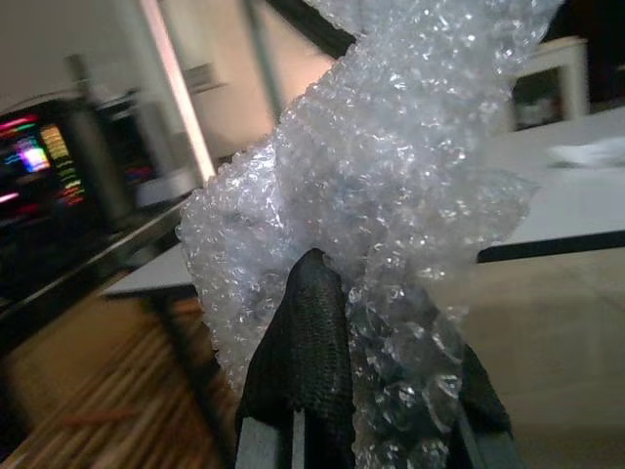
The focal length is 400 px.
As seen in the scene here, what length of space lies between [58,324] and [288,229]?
919 millimetres

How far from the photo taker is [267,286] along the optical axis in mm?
113

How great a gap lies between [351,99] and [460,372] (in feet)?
0.225

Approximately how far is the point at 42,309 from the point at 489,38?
0.937m

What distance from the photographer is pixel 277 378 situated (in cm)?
6.3

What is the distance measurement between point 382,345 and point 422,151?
4.0cm

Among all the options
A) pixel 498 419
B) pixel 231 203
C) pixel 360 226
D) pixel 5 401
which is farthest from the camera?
pixel 5 401

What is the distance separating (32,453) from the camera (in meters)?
0.674

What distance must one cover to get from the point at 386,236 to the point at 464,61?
43 millimetres

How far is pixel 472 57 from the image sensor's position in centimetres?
8.5

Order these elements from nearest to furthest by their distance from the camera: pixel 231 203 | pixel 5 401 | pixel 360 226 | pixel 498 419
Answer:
pixel 498 419
pixel 360 226
pixel 231 203
pixel 5 401

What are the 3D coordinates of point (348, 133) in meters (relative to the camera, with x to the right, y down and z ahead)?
(0.007, -0.023, 0.094)

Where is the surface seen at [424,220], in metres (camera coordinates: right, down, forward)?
(0.020, -0.002, 0.075)

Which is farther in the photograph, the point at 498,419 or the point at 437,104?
the point at 437,104

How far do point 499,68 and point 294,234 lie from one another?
0.195 ft

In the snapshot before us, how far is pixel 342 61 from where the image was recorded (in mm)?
110

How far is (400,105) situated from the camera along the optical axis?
89mm

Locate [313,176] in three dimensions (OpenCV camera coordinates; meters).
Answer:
(-0.001, -0.014, 0.097)

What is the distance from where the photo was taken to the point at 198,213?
12.3cm

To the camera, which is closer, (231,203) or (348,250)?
(348,250)

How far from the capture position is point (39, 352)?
78.7 centimetres

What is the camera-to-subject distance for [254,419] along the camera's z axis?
0.060 metres
